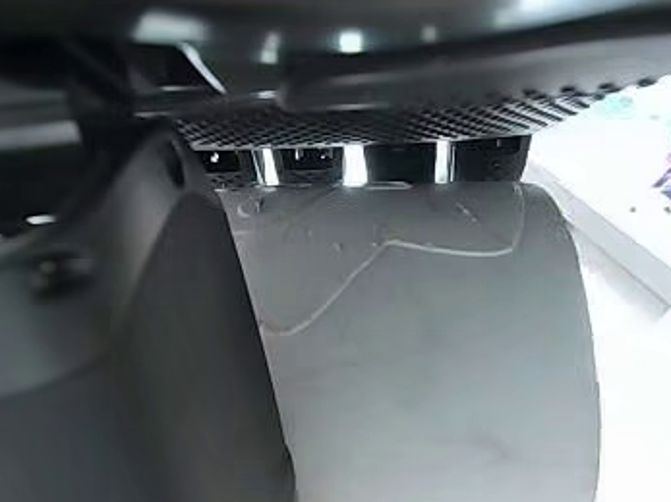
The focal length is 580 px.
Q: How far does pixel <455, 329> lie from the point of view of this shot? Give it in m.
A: 0.088 m
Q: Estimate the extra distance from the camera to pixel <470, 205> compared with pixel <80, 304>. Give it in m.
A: 0.048 m
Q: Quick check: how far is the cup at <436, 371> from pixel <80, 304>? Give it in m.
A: 0.055 m
